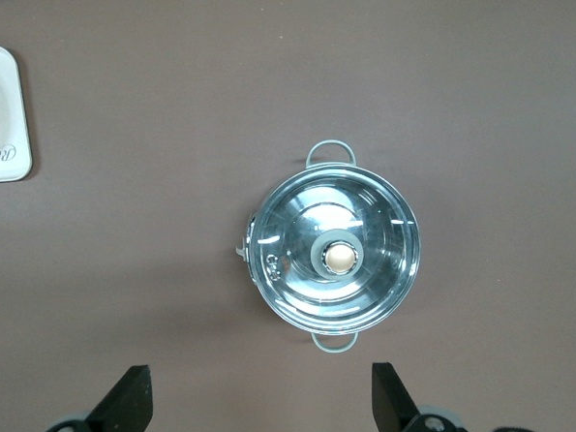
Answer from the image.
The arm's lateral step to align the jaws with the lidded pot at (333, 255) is 0.072 meters to the right.
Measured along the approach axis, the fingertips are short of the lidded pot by 0.308 meters.
